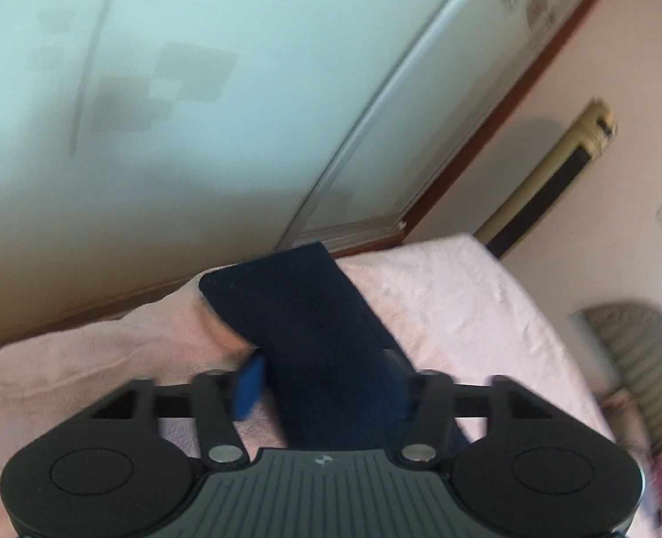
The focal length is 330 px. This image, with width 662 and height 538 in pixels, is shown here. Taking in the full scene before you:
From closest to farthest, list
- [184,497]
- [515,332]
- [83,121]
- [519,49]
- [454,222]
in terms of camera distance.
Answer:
[184,497] < [83,121] < [515,332] < [519,49] < [454,222]

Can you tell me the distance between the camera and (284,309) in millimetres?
165

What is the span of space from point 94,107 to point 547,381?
0.568 m

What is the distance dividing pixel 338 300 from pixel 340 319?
13 millimetres

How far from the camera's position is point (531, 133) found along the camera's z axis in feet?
3.122

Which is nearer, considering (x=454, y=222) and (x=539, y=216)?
(x=539, y=216)

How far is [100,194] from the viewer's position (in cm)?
30.0

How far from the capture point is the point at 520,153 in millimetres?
999

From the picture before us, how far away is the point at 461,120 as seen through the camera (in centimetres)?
91.0

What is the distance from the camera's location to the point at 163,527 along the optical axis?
35 mm

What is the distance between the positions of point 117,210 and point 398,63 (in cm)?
46.5

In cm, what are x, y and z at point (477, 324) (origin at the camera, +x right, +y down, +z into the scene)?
(13.9, 5.2, 28.9)

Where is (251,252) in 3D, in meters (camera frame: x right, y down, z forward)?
(-0.163, -0.035, 0.668)

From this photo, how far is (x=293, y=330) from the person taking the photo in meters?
0.158

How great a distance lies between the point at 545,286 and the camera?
1.033 m

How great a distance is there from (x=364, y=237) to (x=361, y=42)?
2.502ft

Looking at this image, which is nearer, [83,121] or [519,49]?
[83,121]

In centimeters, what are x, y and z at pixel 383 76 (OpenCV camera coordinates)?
(8.6, -30.9, 46.0)

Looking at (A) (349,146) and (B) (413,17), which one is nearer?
(B) (413,17)

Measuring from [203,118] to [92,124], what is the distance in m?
0.131

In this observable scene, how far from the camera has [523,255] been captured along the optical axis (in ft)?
3.504

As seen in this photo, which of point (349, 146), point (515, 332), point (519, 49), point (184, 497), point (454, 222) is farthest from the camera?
point (454, 222)

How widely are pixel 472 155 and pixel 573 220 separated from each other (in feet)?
1.461
